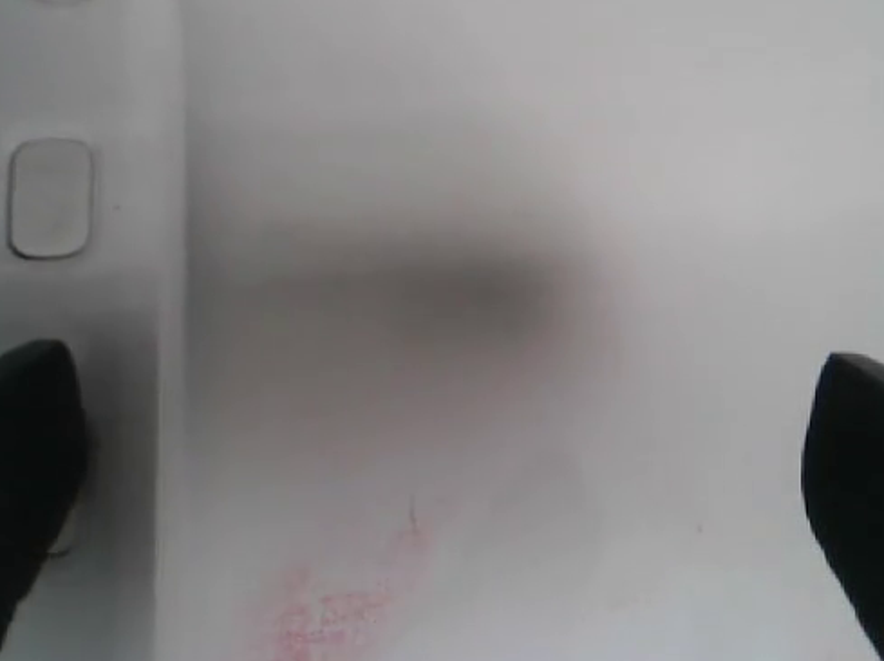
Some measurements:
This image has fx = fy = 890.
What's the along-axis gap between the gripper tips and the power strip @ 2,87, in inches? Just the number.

1.0

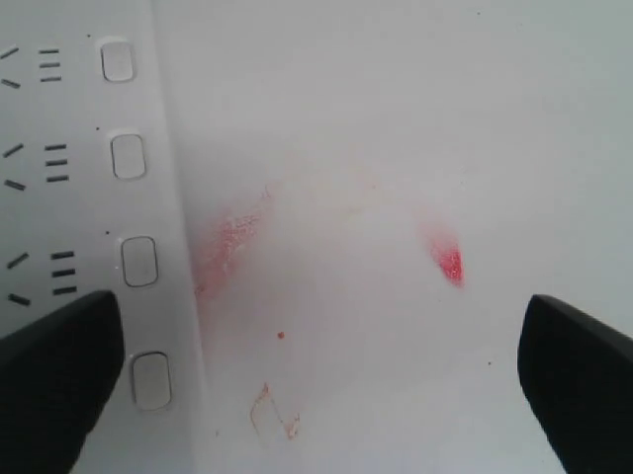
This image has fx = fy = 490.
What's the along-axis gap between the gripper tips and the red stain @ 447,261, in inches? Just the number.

4.2

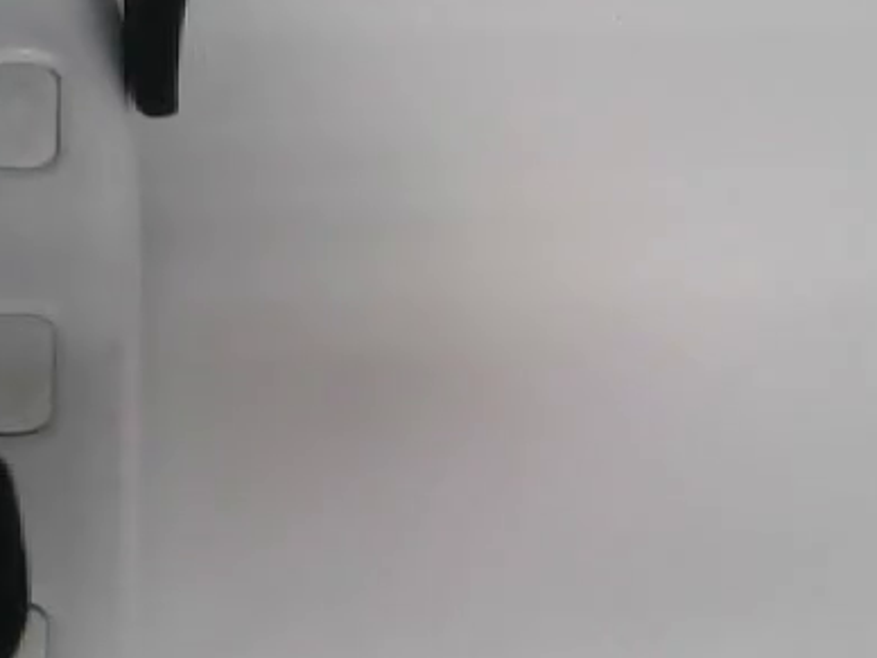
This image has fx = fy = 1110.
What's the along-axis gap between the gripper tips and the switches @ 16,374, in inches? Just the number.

2.0

